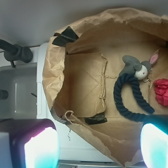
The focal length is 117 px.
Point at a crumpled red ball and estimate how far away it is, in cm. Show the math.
Location: (167, 92)
Endpoints: (167, 79), (167, 106)
Size in the image = 106 - 79 = 27 px
True size ~ 5.1 cm
Distance from the camera = focal length * true size / size in the image = 117 * 5.1 / 27 = 22.1 cm
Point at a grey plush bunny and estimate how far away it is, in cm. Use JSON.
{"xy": [137, 66], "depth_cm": 22.4}
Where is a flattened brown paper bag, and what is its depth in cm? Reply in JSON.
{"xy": [83, 83], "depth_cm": 27.7}
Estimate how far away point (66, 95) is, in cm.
26.7
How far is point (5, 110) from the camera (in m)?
0.367
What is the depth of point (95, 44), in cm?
27.6
